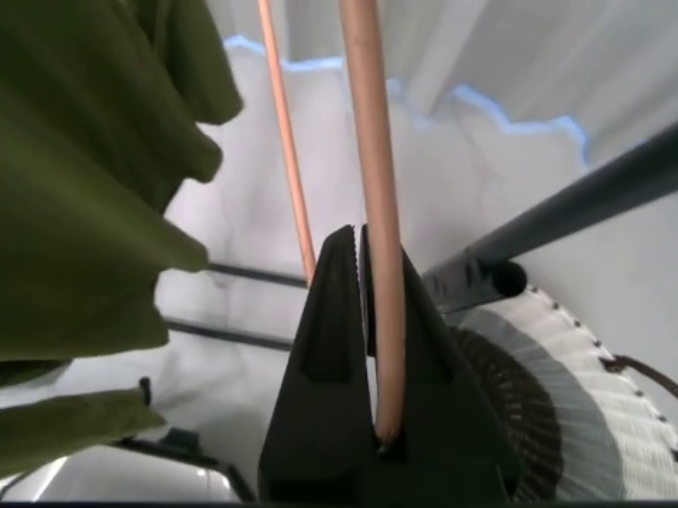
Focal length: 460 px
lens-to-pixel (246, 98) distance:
1110 mm
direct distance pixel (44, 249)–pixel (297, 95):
895 mm
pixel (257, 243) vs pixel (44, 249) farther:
pixel (257, 243)
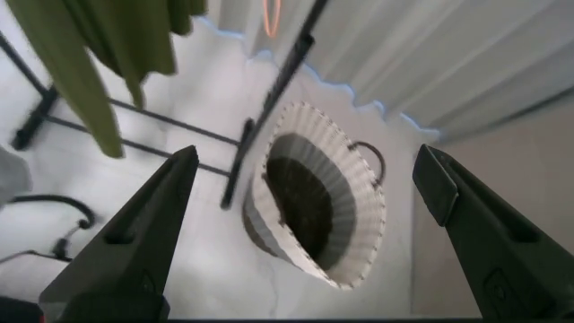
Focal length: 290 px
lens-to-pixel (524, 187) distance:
1021 mm
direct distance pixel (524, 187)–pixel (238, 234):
1059 mm
